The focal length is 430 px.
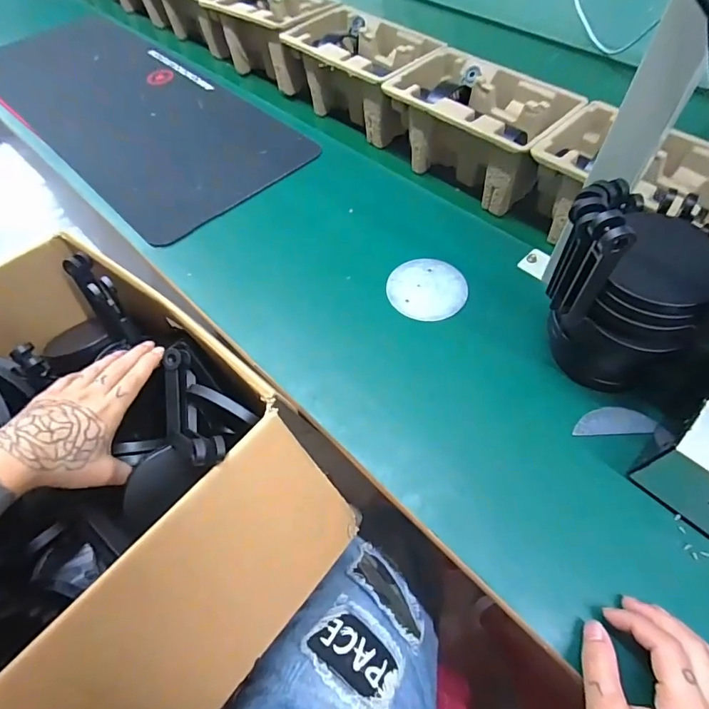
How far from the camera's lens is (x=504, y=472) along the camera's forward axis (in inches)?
16.23

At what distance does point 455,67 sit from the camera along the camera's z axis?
0.610 m

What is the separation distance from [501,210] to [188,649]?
603 mm

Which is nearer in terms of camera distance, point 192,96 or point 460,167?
point 460,167

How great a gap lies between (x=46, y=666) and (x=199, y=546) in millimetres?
122

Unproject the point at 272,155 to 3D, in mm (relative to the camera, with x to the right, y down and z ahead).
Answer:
(-126, -305, 664)

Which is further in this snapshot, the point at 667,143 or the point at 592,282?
the point at 667,143

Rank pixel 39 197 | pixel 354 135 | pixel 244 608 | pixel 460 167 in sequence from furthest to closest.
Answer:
pixel 39 197
pixel 354 135
pixel 460 167
pixel 244 608

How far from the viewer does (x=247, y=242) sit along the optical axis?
1.908ft

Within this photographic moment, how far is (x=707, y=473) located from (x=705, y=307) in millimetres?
123

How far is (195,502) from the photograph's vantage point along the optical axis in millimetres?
352

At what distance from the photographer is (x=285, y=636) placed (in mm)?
477

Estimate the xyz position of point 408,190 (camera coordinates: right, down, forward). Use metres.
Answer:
(0.076, -0.232, 0.613)

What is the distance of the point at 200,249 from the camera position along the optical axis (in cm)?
57.1

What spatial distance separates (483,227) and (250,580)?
499mm

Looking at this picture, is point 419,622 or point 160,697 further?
point 419,622

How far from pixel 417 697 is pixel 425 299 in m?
0.430

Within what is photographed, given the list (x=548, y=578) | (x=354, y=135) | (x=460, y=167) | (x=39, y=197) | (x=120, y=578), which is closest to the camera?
(x=120, y=578)

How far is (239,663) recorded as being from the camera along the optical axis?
408mm

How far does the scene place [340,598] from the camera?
0.497 m

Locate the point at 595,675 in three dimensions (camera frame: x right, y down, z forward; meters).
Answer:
(0.165, 0.219, 0.296)

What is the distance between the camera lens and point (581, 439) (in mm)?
412

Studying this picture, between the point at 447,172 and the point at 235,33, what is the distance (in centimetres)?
47.5
